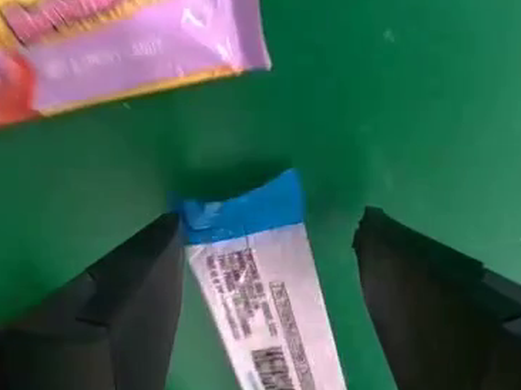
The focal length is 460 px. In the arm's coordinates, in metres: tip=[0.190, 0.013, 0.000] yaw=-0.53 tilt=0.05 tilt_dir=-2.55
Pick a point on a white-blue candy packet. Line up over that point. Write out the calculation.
White-blue candy packet: pixel (251, 279)
Spot straight below the gripper: (275, 227)
Gap right in the picture: about -0.005 m
Gap up in the picture: about -0.015 m
Picture right, in the arm's axes = (cos(yaw), sin(yaw)) = (cos(-0.53), sin(-0.53)) = (0.863, -0.506)
Picture up, in the arm's axes = (-sin(yaw), cos(yaw)) = (0.506, 0.863)
Move = gap right * picture right + gap up * picture up = -0.005 * (0.863, -0.506) + (-0.015) * (0.506, 0.863) = (-0.012, -0.010) m
Goal = tip + move = (0.190, 0.013) + (-0.012, -0.010) = (0.178, 0.003) m
Distance to move = sqrt((-0.012)^2 + (-0.010)^2) = 0.016 m
Lined up before the move (within 0.02 m)? 0.016 < 0.02, so yes
